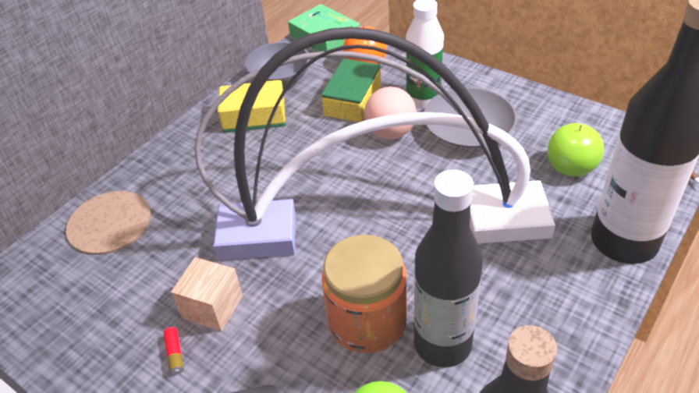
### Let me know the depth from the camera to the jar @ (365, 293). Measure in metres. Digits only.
0.627

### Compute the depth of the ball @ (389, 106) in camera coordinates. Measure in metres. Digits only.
0.874

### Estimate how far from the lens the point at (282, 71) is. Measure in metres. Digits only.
1.045

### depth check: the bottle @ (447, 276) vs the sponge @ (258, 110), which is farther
sponge

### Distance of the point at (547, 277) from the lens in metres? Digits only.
0.748

